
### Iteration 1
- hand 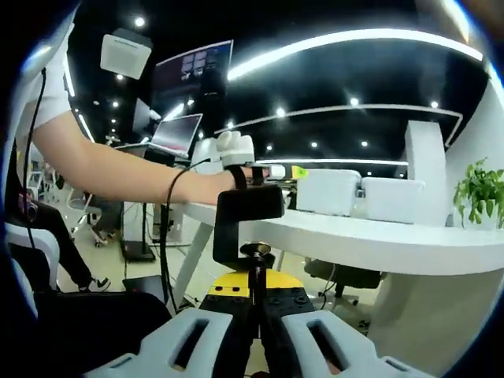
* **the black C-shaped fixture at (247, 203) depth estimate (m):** 0.1
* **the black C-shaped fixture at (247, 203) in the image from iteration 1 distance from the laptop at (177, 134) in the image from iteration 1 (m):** 0.8

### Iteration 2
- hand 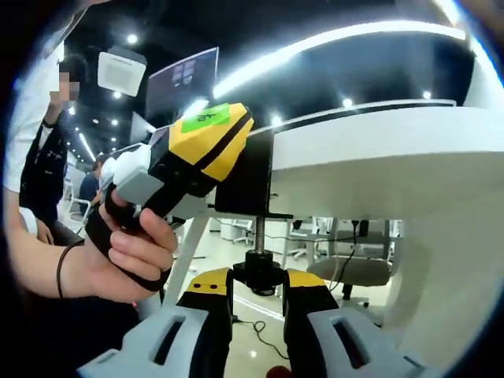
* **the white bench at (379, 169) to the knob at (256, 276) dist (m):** 0.1
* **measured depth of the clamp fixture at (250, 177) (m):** 0.1
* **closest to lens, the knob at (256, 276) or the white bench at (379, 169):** white bench
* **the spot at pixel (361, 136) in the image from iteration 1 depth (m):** 3.6
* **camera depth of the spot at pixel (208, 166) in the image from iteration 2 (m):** 0.1
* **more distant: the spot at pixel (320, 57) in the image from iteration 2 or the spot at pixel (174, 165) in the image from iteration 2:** spot at pixel (320, 57) in the image from iteration 2
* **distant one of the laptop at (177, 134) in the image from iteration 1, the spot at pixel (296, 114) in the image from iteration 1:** spot at pixel (296, 114) in the image from iteration 1
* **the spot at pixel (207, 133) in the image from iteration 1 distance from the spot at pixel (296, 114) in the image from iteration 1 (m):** 2.9
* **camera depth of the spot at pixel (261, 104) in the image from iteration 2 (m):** 3.2
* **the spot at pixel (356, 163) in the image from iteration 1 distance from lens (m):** 4.5
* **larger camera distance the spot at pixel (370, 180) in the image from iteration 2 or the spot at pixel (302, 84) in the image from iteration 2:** spot at pixel (302, 84) in the image from iteration 2
